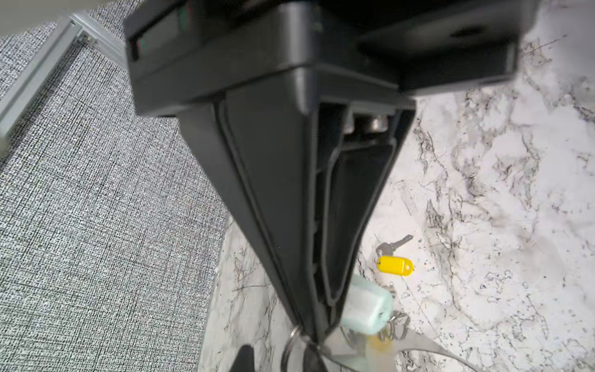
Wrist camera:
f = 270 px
Weighing the spot at (308, 339) against the spot at (50, 274) for camera distance, the nearer is the spot at (308, 339).
Between the spot at (337, 298) and the spot at (99, 149), the nearer to the camera turns out to be the spot at (337, 298).
From where the picture was taken, the spot at (229, 133) is about 65 millimetres away.
Measured from the camera, the spot at (47, 117) is 496 millimetres away.
The spot at (522, 339) has a depth from the camera of 271 millimetres.
